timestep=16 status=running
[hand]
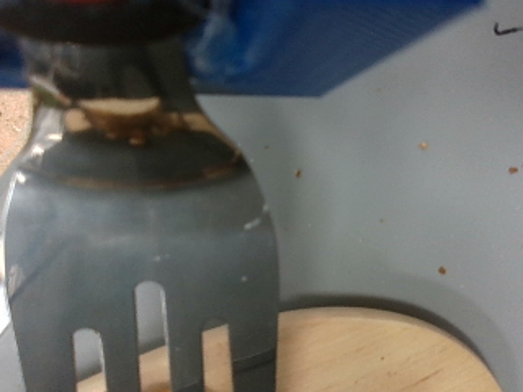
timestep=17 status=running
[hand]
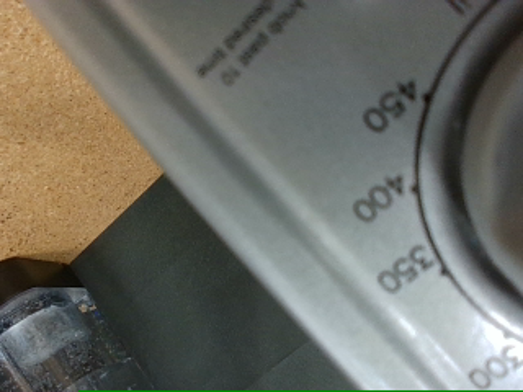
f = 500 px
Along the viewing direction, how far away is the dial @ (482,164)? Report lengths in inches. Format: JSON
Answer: {"answer_in": 2.0}
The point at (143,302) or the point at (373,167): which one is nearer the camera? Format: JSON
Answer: {"answer": "point at (373,167)"}
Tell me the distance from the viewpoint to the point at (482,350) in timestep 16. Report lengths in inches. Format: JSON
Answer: {"answer_in": 6.6}
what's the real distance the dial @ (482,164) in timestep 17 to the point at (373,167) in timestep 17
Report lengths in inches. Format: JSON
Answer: {"answer_in": 0.4}
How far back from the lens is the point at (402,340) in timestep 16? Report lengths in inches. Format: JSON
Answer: {"answer_in": 5.7}
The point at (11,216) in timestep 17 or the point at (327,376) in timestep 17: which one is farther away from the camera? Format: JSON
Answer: {"answer": "point at (327,376) in timestep 17"}
